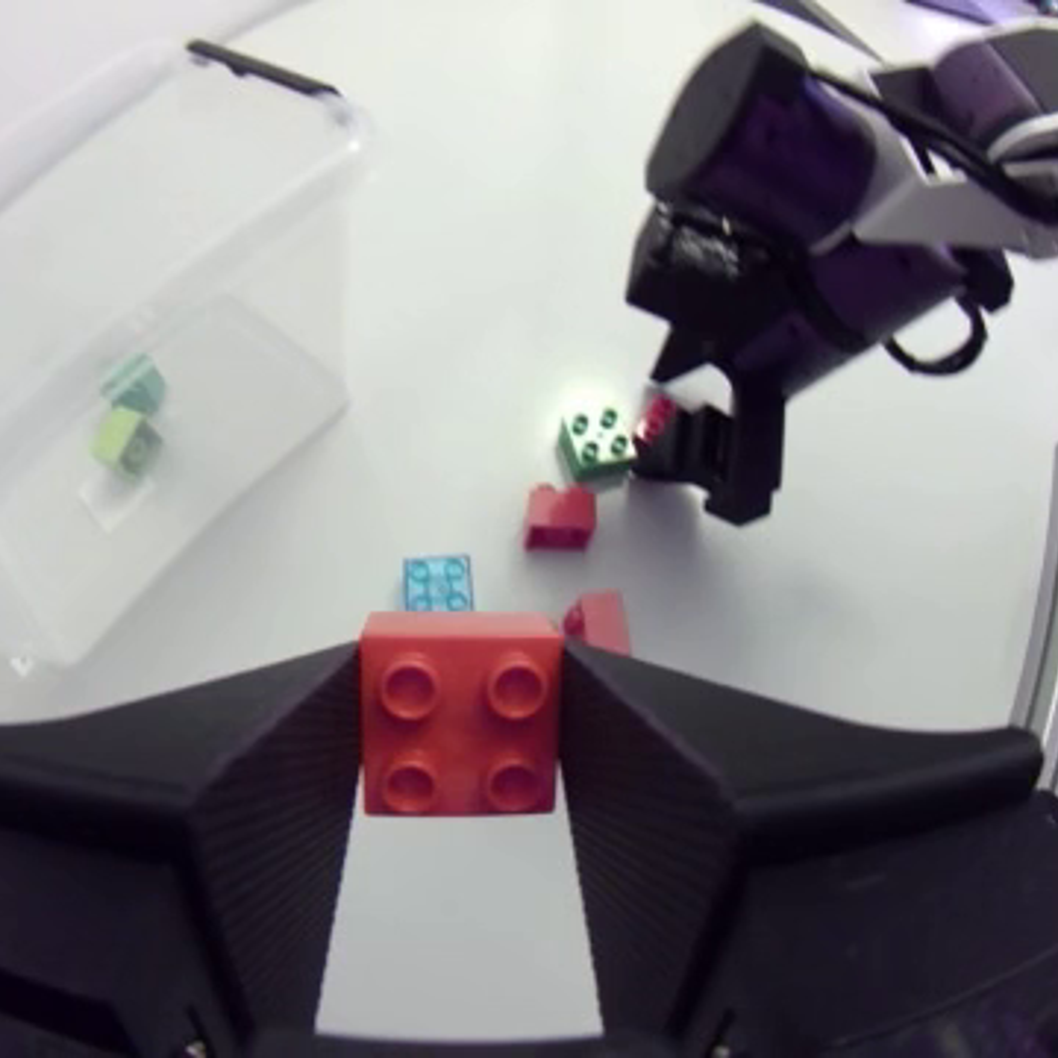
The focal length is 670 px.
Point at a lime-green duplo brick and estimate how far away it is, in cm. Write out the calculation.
Pixel: (595, 430)
Opposite edges: (559, 451), (631, 435)
Size in the image = sqrt((631 - 559)^2 + (451 - 435)^2) = 74 px
Actual size: about 3.9 cm
Depth = focal length * actual size / size in the image = 670 * 3.9 / 74 = 35.3 cm
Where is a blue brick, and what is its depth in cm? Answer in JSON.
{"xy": [439, 586], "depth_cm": 30.6}
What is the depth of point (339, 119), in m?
0.229
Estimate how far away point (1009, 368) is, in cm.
38.8
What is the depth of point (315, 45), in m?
0.569
